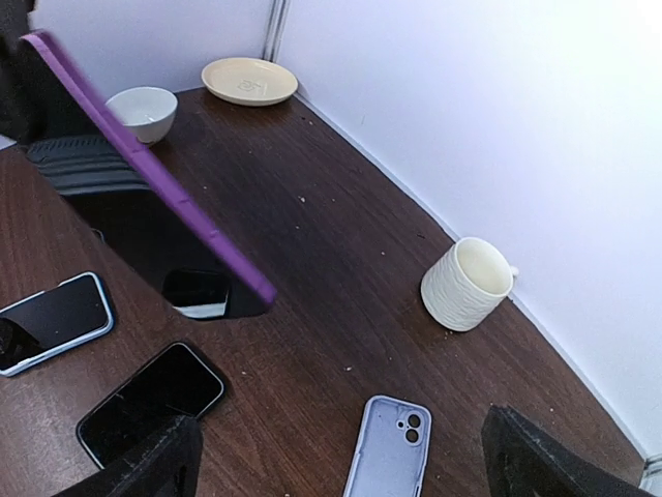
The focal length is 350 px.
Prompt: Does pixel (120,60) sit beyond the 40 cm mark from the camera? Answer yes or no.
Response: yes

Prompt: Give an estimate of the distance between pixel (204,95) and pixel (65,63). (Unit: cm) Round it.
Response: around 60 cm

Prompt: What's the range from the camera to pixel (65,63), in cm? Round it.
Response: around 8 cm

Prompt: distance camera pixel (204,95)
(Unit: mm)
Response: around 609 mm

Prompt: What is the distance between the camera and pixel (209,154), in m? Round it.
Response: around 0.51 m

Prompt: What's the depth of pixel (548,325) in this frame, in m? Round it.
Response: around 0.50 m

